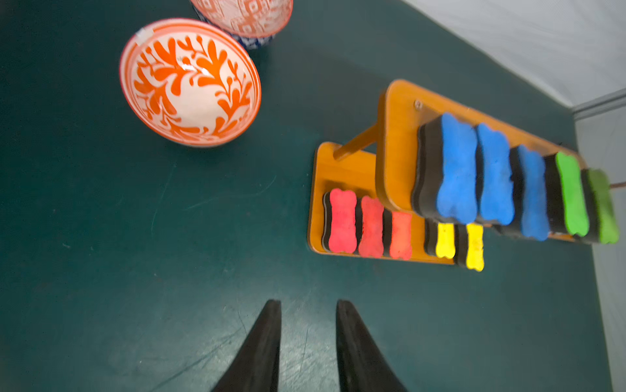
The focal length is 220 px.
Q: How far ahead, along the approach direction, is the red eraser at (340, 200) from the gripper fingers in centimeters?
A: about 16.9 cm
Q: Left or right of the claw is the patterned bowl at (187, 72)?
A: left
Q: How far laterally do the gripper fingers have to travel to be aligned with the red eraser at (340, 200) in centimeters?
A: right by 3.7 cm
Q: How far in front of the end effector tip, along its axis, is the patterned bowl at (187, 72) in centimeters?
A: about 19.3 cm
